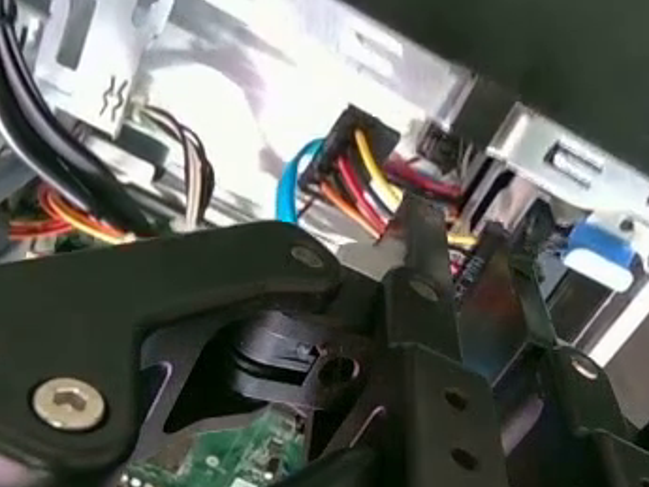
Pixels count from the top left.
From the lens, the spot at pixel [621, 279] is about 0.165 m away.
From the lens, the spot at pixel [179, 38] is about 0.327 m away.
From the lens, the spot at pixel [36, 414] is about 0.069 m away.
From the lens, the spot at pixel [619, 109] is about 0.139 m away.
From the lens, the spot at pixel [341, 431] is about 0.104 m away.
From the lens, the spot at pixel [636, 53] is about 0.135 m away.
